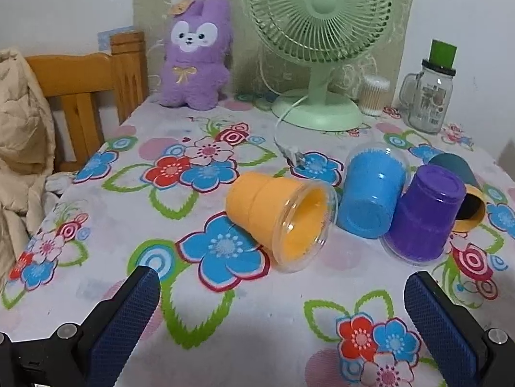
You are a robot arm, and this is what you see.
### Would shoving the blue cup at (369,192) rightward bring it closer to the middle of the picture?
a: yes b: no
b: no

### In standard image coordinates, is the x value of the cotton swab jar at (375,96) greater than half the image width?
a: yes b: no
a: yes

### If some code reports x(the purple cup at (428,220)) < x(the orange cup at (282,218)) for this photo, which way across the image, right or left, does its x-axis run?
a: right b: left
b: left

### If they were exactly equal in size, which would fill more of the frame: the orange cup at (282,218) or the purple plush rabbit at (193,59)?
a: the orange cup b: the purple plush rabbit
a: the orange cup

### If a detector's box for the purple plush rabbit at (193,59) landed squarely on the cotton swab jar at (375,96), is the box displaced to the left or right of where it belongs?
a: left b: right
b: right

